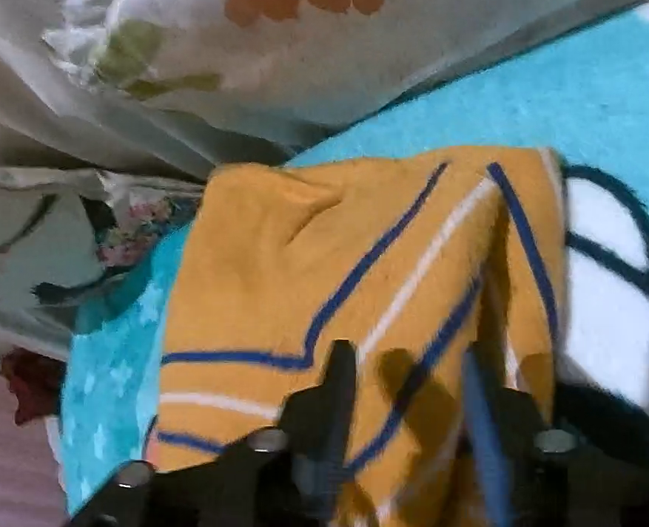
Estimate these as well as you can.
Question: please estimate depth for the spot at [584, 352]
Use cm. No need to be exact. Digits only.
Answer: 14

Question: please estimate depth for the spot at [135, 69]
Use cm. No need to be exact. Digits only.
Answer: 23

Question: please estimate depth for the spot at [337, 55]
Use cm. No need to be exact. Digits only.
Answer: 21

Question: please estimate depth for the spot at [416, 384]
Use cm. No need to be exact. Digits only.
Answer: 13

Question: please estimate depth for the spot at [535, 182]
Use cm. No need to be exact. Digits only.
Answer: 15

